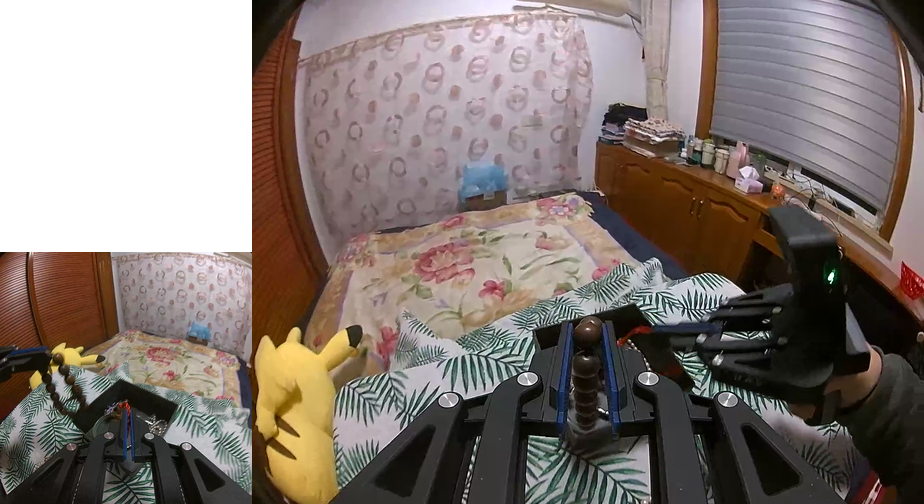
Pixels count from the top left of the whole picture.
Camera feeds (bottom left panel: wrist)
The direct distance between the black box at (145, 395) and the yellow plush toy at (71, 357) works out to 626 millimeters.
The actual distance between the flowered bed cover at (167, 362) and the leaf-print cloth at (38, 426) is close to 896 millimeters.
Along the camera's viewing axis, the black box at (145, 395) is 214 millimeters out.
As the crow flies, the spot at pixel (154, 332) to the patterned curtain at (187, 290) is 980 millimeters.
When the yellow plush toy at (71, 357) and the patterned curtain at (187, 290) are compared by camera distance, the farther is the patterned curtain.
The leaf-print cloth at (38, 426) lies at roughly 226 millimeters from the camera.
